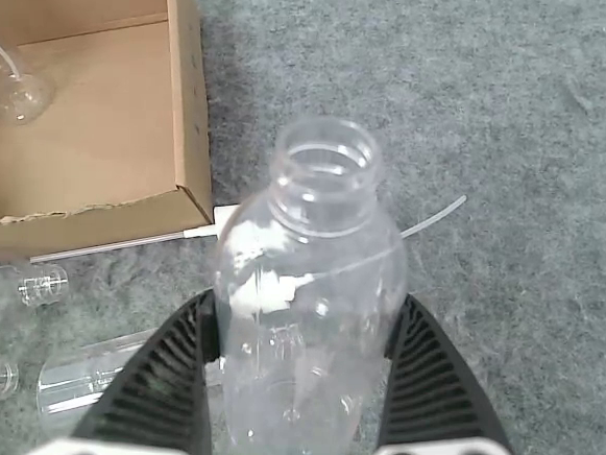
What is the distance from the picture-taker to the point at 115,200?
281 millimetres

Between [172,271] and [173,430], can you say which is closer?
[173,430]

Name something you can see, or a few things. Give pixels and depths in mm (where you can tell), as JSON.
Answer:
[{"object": "uncapped bottle", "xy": [308, 280]}, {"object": "cardboard box", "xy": [187, 112], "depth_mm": 239}]

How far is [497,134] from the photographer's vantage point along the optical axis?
0.275 meters

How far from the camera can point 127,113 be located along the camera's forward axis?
1.004 ft

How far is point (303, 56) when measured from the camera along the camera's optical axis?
31.3 centimetres

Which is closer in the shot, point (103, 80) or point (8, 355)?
point (8, 355)

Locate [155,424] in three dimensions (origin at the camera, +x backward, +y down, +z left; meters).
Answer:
(-0.087, 0.036, 0.027)

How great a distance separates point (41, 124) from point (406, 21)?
0.810 feet

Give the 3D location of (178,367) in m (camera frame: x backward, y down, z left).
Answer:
(-0.102, 0.030, 0.026)

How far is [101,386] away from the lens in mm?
243

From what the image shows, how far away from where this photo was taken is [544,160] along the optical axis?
0.873ft

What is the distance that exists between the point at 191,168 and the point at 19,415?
0.151 metres

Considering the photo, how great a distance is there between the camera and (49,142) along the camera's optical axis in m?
0.304

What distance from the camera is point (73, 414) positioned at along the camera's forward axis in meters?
0.239

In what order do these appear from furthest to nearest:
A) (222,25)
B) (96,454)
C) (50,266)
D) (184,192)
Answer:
(222,25), (50,266), (184,192), (96,454)

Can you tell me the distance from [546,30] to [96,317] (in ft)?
1.065

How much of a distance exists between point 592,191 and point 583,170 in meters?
0.014
